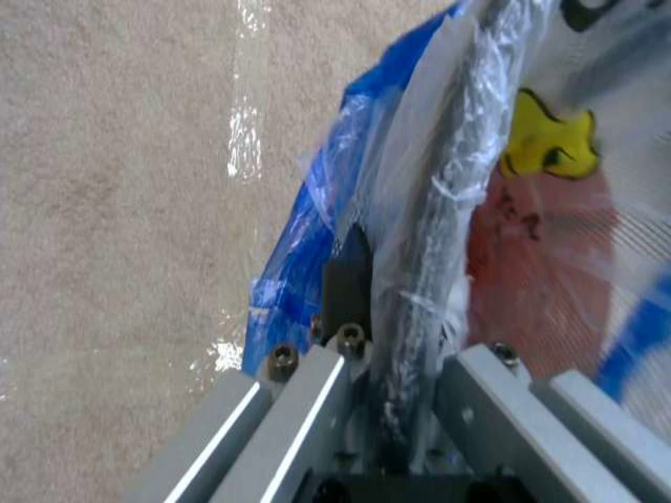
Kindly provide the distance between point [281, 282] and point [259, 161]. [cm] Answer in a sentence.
Point [281, 282] and point [259, 161] sit about 29.6 cm from each other.
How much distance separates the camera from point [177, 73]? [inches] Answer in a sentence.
The camera is separated from point [177, 73] by 14.4 in.
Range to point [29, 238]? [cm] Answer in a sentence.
Measured from the camera, point [29, 238] is 29.9 cm away.
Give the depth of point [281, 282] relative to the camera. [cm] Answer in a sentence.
Point [281, 282] lies at roughly 15.0 cm from the camera.
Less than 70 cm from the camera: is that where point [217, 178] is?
yes
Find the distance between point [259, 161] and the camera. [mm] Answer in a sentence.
From the lens, point [259, 161] is about 423 mm away.
